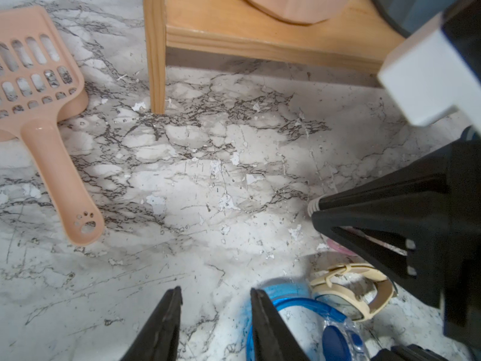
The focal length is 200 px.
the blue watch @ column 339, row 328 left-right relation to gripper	right
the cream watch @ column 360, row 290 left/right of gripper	right
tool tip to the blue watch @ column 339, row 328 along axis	2.1 centimeters
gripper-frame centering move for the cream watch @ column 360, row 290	right: 12.8 centimeters, down: 7.1 centimeters
